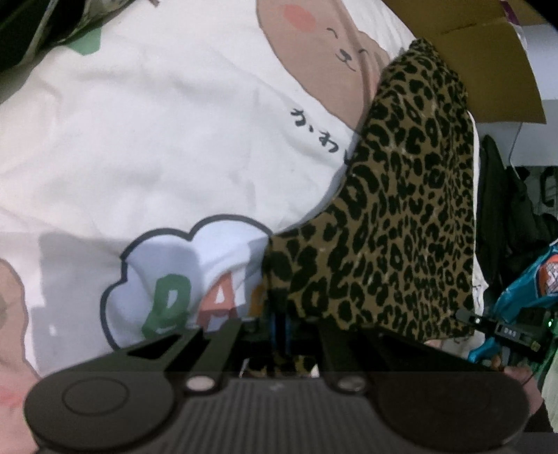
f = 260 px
In terms of distance to the camera, which is greater: the surface at (292, 108) or the leopard-print garment at (400, 217)?
Answer:
The leopard-print garment at (400, 217)
In terms of distance to the camera, which is greater: the surface at (155, 67) or the surface at (286, 141)?
Answer:
The surface at (286, 141)
In terms of distance to the camera, which is greater: the surface at (261, 186) or the surface at (126, 124)?
Answer:
The surface at (261, 186)
In terms of distance to the camera, which is greater: the surface at (254, 115) or the surface at (464, 289)?
Answer:
The surface at (464, 289)
How far is the leopard-print garment at (400, 217) away from the surface at (464, 289)?
Answer:
194 mm
Judging from the image, how far is the surface at (126, 124) from the surface at (286, 141)?
Answer:
89 mm
In three-dimensional space, how far apart are the surface at (155, 67) and the surface at (292, 108)?
Answer:
85 mm
